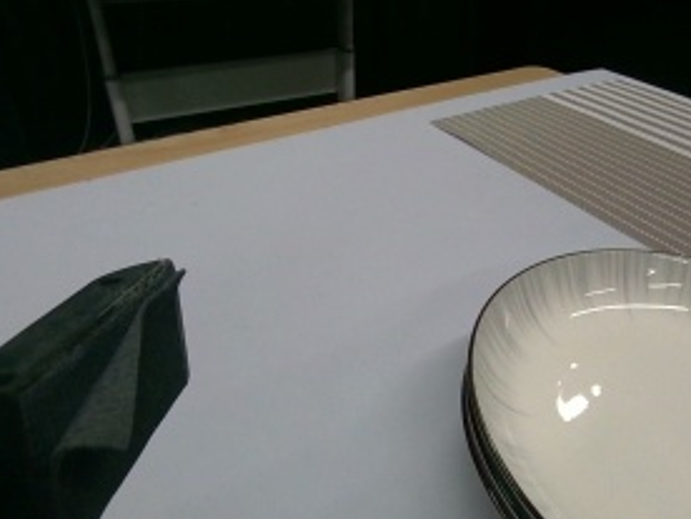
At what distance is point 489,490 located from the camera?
0.575 ft

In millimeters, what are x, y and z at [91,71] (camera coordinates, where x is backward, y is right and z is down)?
(-1550, -697, -518)

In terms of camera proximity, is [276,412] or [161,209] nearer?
[276,412]

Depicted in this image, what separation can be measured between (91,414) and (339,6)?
5.895ft

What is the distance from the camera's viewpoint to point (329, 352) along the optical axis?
27.0 cm

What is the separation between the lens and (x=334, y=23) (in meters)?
1.75

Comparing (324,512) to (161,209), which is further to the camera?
(161,209)

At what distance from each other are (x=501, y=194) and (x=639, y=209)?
0.10 m

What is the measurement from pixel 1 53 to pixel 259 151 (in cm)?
128.7

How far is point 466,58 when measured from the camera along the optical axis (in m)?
1.54

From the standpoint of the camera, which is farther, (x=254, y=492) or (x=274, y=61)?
(x=274, y=61)

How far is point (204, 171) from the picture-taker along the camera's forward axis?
1.414 feet

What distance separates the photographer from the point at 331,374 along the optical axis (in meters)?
0.26

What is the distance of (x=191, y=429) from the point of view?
0.23 m

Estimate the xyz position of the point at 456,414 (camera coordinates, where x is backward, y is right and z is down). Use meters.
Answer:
(-0.237, 0.049, 0.069)

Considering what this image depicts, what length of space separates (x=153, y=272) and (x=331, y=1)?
5.969 feet

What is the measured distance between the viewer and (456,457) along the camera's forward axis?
0.22 metres

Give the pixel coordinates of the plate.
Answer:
[622, 379]
